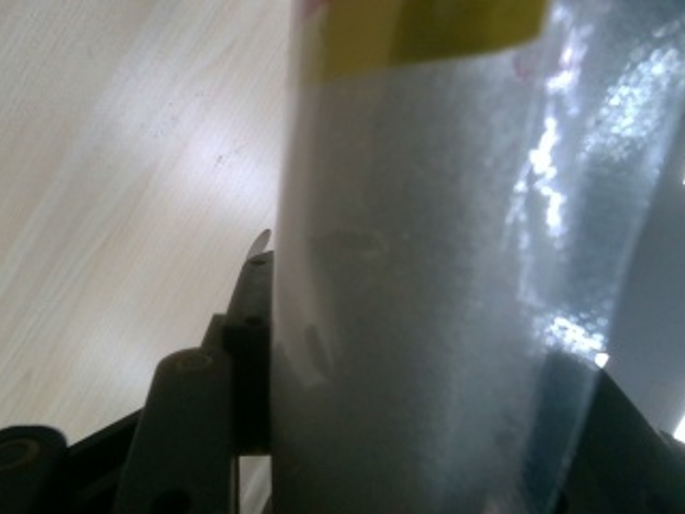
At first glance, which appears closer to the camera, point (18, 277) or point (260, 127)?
point (18, 277)

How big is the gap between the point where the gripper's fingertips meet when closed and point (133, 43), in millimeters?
164

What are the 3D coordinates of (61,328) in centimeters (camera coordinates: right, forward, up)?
(-15.4, 24.3, -3.9)

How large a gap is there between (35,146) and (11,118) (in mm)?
14

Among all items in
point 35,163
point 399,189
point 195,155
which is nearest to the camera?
point 399,189

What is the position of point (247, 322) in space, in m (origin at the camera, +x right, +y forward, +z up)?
(-0.017, 0.082, -0.012)

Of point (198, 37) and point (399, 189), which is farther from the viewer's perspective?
point (198, 37)

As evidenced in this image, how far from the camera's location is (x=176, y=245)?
0.289 meters

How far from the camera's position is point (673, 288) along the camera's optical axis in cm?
201.4

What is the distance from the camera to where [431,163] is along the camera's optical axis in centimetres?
5.6

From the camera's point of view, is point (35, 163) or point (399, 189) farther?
point (35, 163)

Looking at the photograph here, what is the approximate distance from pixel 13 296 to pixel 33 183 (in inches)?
2.31

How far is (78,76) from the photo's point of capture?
18.7cm

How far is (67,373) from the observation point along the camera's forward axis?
26.3cm

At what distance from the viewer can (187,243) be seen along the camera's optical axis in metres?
0.297

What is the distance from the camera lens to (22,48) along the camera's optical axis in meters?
0.166

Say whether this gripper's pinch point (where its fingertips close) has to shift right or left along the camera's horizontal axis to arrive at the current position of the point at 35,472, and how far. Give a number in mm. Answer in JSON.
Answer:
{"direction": "left", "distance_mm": 37}

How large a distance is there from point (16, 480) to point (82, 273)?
0.690ft

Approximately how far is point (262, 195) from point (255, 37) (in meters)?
0.119

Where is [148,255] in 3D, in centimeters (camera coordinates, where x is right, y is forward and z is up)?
(-11.7, 27.2, 0.1)

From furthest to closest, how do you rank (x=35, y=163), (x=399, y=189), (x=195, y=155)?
(x=195, y=155) > (x=35, y=163) > (x=399, y=189)

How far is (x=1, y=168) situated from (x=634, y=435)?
0.713 ft

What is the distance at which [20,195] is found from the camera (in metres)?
0.188

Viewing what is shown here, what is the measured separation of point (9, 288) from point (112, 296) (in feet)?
0.206

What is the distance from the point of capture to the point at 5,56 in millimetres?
163

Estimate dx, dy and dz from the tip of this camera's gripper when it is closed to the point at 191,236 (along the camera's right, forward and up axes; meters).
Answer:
(-0.099, 0.184, 0.020)

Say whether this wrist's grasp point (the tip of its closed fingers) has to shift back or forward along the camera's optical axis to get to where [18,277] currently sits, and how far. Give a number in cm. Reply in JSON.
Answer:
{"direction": "forward", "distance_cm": 9.3}
